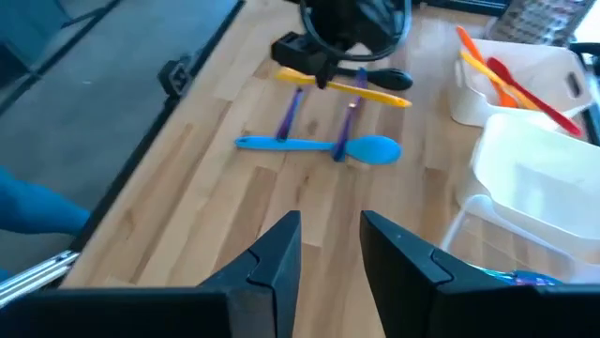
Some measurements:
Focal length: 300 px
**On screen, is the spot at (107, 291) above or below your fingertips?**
Below.

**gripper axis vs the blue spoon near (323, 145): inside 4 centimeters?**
No.

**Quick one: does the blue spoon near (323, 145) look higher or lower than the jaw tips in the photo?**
Higher.

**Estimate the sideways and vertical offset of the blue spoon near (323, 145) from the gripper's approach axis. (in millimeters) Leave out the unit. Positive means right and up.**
19, -84

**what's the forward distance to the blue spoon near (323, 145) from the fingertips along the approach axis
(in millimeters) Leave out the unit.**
391

